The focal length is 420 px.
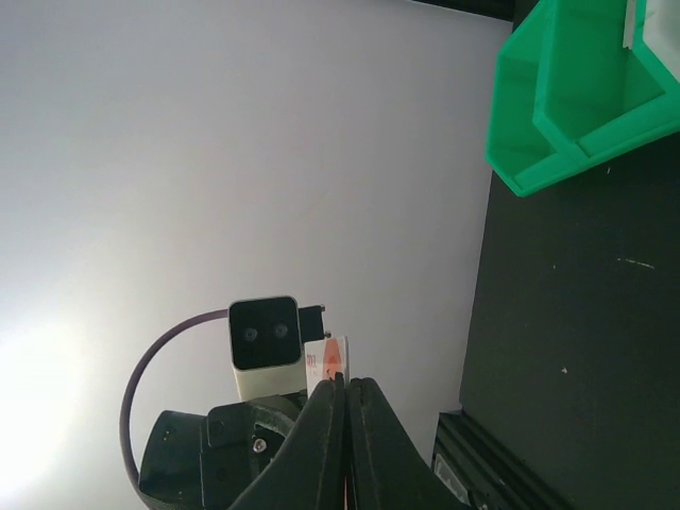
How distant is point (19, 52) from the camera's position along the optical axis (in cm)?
67.5

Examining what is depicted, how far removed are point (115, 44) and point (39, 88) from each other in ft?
0.47

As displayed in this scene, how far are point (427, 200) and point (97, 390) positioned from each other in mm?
643

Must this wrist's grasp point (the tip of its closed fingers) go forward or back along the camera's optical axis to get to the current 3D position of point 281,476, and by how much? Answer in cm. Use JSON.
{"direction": "back", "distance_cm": 4.0}

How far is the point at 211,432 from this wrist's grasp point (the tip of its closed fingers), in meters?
0.15

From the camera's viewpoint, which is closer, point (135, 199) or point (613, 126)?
point (613, 126)

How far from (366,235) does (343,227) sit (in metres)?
0.04

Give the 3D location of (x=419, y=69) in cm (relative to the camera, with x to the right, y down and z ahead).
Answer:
(14.8, -33.1, 73.3)

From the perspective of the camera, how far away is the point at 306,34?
721 mm

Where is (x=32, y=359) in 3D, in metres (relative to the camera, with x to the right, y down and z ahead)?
(-0.496, 0.169, 0.672)

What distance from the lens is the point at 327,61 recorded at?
72.2cm

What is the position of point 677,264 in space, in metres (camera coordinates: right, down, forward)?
(0.254, 0.006, 0.306)

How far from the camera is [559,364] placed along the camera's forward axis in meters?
0.42

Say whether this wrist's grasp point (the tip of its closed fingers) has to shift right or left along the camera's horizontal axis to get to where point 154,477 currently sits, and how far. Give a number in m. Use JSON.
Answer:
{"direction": "left", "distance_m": 0.111}

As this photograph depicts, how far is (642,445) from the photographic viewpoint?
31.1cm

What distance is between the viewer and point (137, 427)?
2.198 feet

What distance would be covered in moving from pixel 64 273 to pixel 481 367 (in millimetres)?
675

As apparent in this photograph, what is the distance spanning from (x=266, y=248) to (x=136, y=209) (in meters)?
0.22

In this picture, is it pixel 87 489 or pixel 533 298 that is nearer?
pixel 533 298

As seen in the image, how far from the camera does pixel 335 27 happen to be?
0.72m

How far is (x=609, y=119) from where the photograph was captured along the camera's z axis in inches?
15.15

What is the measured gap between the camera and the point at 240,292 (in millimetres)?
700

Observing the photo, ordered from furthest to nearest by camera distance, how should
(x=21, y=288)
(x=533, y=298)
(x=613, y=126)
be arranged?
(x=21, y=288)
(x=533, y=298)
(x=613, y=126)

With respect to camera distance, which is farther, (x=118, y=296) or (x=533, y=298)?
(x=118, y=296)

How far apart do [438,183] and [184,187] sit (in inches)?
17.12

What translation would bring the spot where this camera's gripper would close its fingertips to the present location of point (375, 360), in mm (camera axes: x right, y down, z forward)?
(66, 146, 619)

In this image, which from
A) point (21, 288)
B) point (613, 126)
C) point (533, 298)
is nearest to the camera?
point (613, 126)
